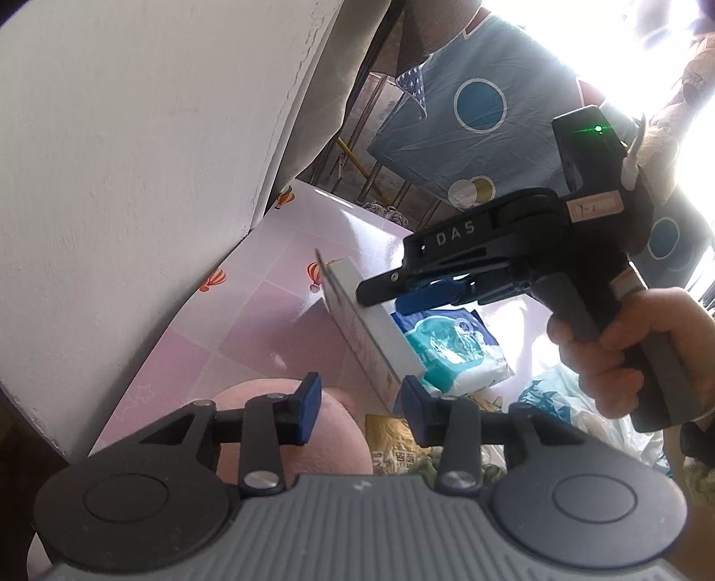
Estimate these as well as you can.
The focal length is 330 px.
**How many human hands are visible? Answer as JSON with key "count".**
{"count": 1}

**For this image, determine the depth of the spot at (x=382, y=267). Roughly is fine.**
The spot at (x=382, y=267) sits about 396 mm away.

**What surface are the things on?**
They are on a pale pinkish, tile-patterned surface with small orange decorations.

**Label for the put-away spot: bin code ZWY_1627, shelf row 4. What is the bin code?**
ZWY_1627

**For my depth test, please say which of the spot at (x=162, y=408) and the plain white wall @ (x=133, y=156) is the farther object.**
The spot at (x=162, y=408) is further away.

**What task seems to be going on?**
Someone seems to be handling a black device among a cluttered group of items.

